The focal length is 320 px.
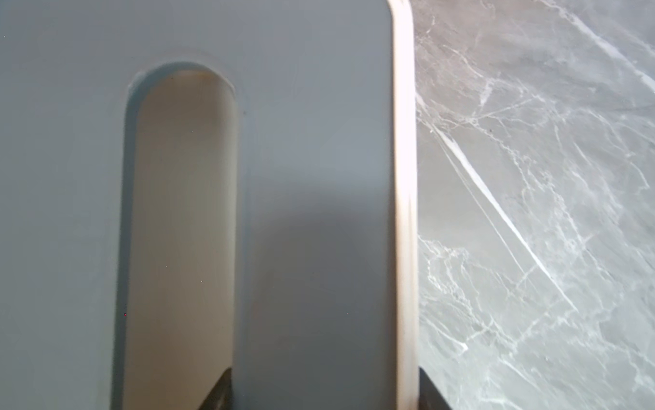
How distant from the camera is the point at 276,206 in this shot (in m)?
0.083

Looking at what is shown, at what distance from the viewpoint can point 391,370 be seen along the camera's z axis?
7.9 cm

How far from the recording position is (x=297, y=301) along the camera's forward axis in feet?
0.264

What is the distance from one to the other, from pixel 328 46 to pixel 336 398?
0.083 m

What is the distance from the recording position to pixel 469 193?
8.34 inches

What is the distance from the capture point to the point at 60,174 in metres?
0.084

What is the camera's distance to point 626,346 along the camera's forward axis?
0.642 ft

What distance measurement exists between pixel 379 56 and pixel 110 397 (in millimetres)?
105

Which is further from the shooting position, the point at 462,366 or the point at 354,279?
the point at 462,366

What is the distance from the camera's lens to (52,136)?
0.278ft

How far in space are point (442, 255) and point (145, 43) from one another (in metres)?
0.186

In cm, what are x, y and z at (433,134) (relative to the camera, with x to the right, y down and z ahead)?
(7.1, -4.4, 21.8)

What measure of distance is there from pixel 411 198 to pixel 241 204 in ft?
0.143

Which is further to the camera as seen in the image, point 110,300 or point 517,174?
point 517,174

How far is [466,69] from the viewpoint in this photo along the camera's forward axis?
0.729ft

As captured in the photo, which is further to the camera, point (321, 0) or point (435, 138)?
point (435, 138)

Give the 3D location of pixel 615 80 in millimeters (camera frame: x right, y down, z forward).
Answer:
(191, -77, 216)

